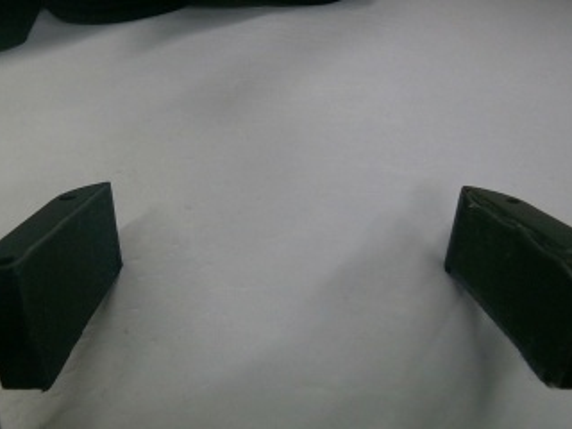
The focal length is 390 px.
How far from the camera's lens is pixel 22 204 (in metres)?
0.102

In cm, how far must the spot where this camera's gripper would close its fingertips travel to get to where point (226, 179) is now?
1.6

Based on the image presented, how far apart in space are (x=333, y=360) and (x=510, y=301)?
4.0 centimetres

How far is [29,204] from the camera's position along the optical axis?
10.2 centimetres

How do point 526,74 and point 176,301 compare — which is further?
point 526,74

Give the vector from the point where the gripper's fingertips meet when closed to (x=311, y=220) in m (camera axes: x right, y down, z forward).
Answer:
(0.010, 0.006, 0.001)

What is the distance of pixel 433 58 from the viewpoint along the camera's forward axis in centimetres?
14.1

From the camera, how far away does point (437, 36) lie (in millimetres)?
146

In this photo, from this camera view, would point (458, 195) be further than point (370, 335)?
Yes

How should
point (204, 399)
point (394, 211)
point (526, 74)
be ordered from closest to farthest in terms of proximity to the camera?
point (204, 399) → point (394, 211) → point (526, 74)

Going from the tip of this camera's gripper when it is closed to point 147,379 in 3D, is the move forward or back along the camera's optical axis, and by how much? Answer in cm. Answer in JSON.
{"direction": "back", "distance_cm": 2.0}

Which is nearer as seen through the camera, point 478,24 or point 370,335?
point 370,335

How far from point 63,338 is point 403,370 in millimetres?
75

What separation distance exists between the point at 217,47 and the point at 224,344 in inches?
3.87

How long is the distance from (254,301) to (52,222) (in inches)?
1.97

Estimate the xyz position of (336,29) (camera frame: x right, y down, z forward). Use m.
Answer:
(0.018, -0.067, 0.142)

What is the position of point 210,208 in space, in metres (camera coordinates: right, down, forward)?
(-0.021, -0.002, 0.107)

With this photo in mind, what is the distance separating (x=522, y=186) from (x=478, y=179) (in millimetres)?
13

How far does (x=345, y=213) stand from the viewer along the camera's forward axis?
0.111 m

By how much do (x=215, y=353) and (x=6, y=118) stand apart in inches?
3.78

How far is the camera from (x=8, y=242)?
62mm

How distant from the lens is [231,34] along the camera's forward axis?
0.446 ft

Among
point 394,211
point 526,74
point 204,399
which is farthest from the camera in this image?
point 526,74

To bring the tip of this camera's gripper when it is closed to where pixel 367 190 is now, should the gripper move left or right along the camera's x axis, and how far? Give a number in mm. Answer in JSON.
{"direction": "right", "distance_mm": 26}

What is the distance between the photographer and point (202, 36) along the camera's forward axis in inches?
5.30

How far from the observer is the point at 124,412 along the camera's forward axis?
84 millimetres

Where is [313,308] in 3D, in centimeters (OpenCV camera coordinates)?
(0.7, 2.4, 9.9)
